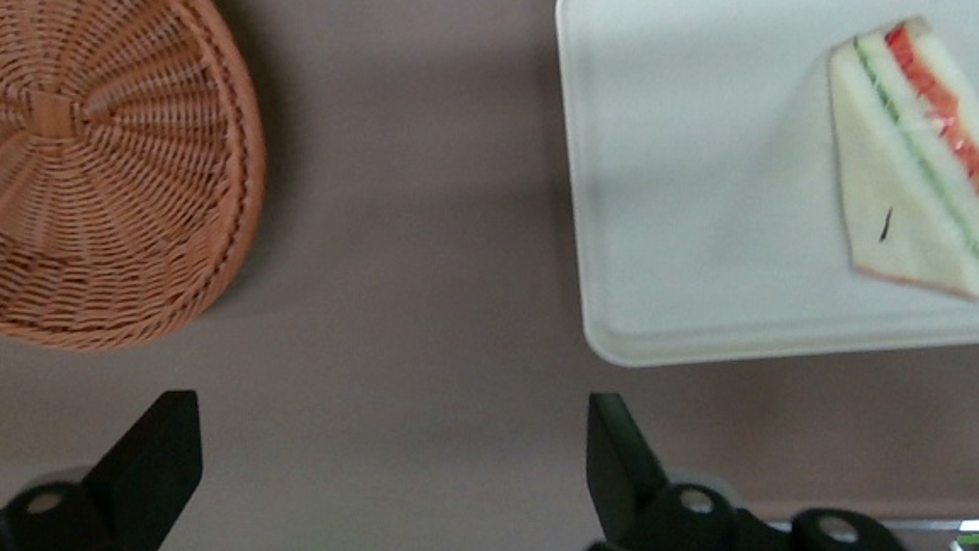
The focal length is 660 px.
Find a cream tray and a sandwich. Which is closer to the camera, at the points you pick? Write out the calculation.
Cream tray: at (682, 181), depth: about 39.7 cm
Sandwich: at (913, 159), depth: about 32.1 cm
Compare the depths: 32.1 < 39.7
Closer to the camera: sandwich
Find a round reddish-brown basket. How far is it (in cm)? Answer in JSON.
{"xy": [51, 97], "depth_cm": 40.4}
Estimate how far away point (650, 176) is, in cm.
39.8
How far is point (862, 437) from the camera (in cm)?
45.1
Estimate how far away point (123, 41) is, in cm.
38.4
